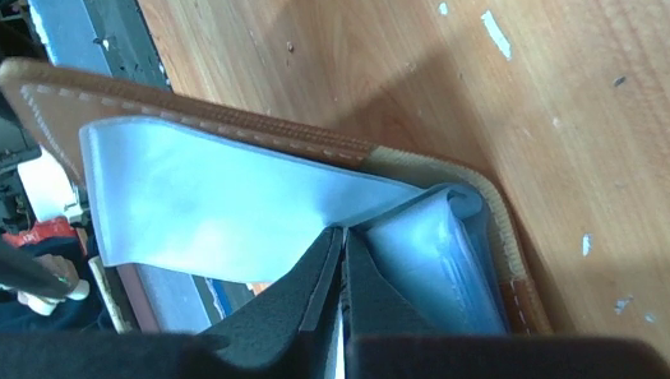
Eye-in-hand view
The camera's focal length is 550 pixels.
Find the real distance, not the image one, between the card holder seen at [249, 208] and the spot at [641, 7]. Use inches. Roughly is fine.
approx. 4 in
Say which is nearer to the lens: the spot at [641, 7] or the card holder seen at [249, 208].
the spot at [641, 7]
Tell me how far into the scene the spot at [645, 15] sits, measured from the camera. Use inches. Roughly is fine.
approx. 3 in
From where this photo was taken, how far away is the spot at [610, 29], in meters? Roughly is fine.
approx. 0.07 m
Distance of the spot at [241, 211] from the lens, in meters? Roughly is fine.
approx. 0.13 m
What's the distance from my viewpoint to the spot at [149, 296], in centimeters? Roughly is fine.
approx. 63 cm
